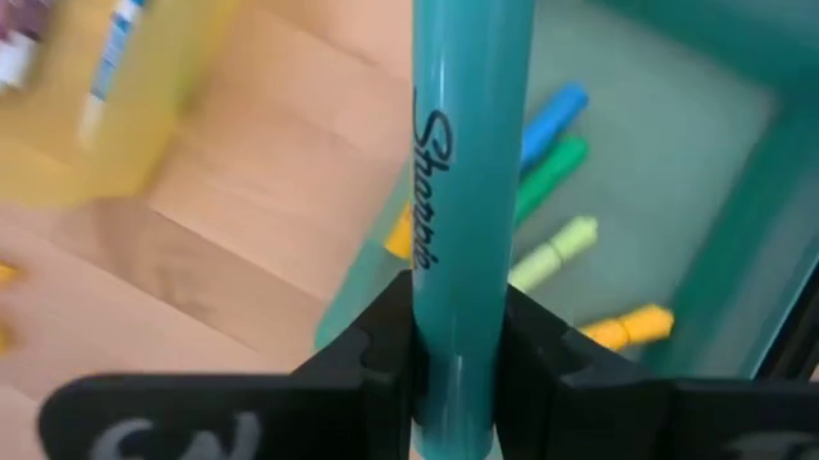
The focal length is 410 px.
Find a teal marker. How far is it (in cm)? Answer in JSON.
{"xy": [467, 192], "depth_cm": 6.6}
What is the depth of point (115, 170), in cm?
25.0
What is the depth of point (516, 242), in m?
0.240
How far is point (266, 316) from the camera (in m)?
0.251
